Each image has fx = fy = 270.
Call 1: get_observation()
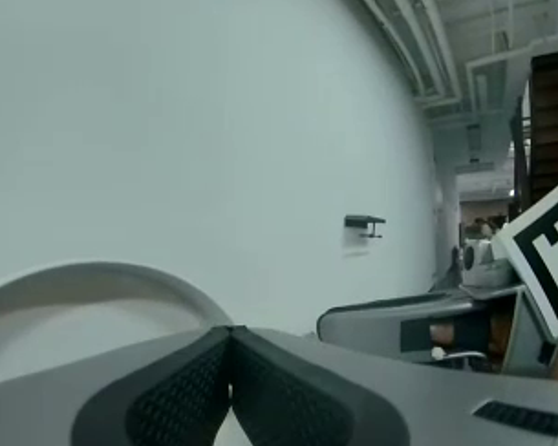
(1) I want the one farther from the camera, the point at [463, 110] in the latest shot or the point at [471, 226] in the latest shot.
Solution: It's the point at [471, 226] in the latest shot.
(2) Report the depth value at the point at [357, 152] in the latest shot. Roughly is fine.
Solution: The depth is 1.4 meters.
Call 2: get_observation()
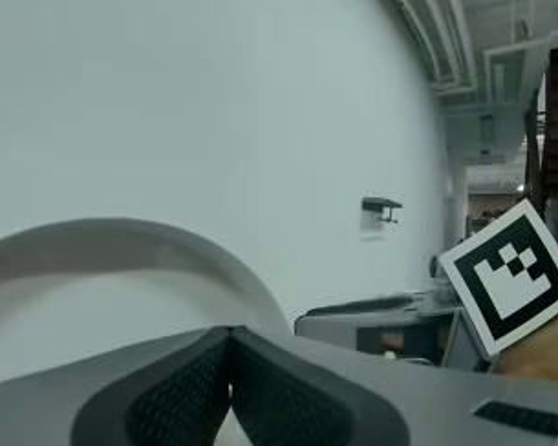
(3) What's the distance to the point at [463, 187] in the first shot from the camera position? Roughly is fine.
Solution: It's roughly 4.4 meters from the lens.
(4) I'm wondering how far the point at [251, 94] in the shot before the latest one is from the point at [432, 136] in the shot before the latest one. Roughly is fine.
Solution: I'd say 3.7 meters.
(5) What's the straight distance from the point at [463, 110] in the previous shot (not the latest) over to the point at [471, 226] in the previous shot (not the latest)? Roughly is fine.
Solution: My estimate is 2.1 meters.
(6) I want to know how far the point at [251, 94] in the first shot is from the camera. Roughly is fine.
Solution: Somewhere near 0.8 meters.
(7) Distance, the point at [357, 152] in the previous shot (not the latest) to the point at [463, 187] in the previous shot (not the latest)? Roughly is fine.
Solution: It's about 4.1 meters.
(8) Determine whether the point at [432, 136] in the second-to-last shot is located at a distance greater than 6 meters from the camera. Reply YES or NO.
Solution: NO
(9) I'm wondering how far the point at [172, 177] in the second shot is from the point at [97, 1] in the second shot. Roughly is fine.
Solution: approx 0.4 meters
